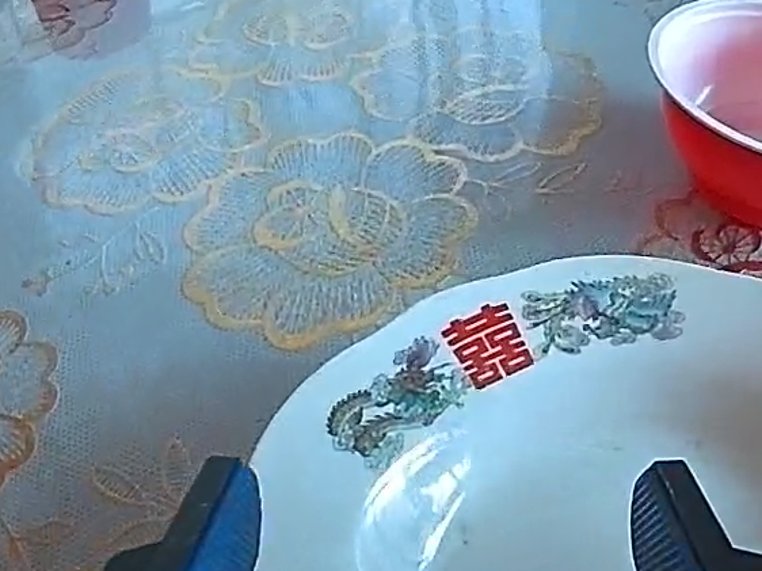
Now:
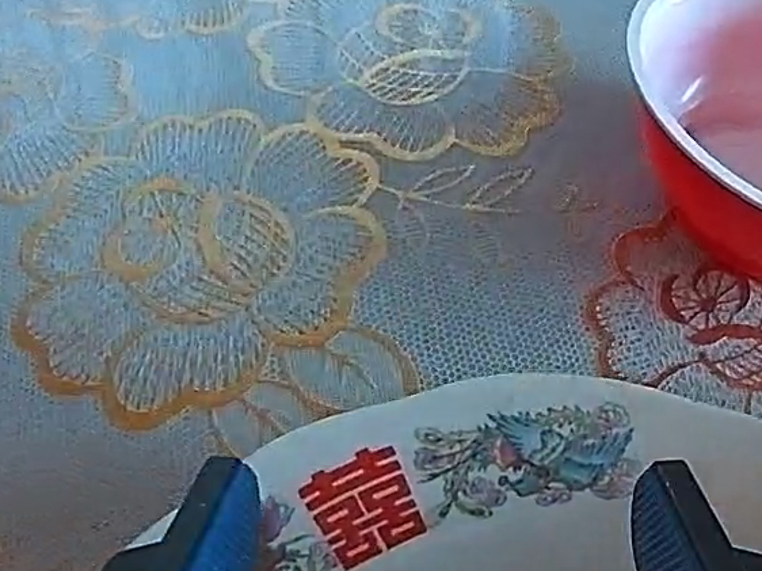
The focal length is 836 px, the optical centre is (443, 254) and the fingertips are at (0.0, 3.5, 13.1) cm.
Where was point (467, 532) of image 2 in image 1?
[562, 366]
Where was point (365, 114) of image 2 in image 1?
[452, 132]
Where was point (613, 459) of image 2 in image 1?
[664, 311]
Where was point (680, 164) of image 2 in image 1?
[696, 133]
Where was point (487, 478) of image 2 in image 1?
[574, 325]
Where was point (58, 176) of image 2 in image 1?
[207, 183]
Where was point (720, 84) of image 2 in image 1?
[727, 91]
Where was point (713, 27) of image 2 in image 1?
[718, 44]
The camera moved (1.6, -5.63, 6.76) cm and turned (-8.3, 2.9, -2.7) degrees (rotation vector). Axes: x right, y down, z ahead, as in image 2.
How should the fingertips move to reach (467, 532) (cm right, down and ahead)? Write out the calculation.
In image 1: (562, 366)
Lens distortion: small
Corrected for the turn = (562, 366) rotated by (8.3, -2.9, 2.7) degrees = (516, 248)
Disparity in y = 248 − 532 = -284 px
Pixels from centre = 248 − 254 = -6 px
Depth = (focal length × move down − pixels from centre × move ahead) / disparity = (836 × (-5.63) − (-6) × 6.76) / (-284) = (-4706.68 − (-40.56)) / (-284) = -4666.12 / (-284) = 16.4 cm
Right of the camera ≈ 0.5 cm
Down from the camera ≈ 5.7 cm
Offset = (right, down, depth) − fingertips = (0.5, 5.7, 16.4) − (0.0, 3.5, 13.1) = (0.5, 2.2, 3.3) cm
Would closing now pinch that exact spot? no
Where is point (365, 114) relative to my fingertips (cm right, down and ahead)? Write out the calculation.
In image 1: (452, 132)
Lens distortion: small
Corrected for the turn = (452, 132) rotated by (8.3, -2.9, 2.7) degrees = (418, 4)
Disparity in y = 4 − 114 = -110 px
Pixels from centre = 4 − 254 = -250 px
Depth = (focal length × move down − pixels from centre × move ahead) / disparity = (836 × (-5.63) − (-250) × 6.76) / (-110) = (-4706.68 − (-1690)) / (-110) = -3016.68 / (-110) = 27.4 cm
Right of the camera = (x − centre x) × depth / focal length = (365 − 443) × 27.4 / 836 = -2.6 cm
Down from the camera = (y − centre y) × depth / focal length = (114 − 254) × 27.4 / 836 = -4.6 cm
Offset = (right, down, depth) − fingertips = (-2.6, -4.6, 27.4) − (0.0, 3.5, 13.1) = (-2.6, -8.1, 14.3) cm
Would closing now pinch that exact spot? no
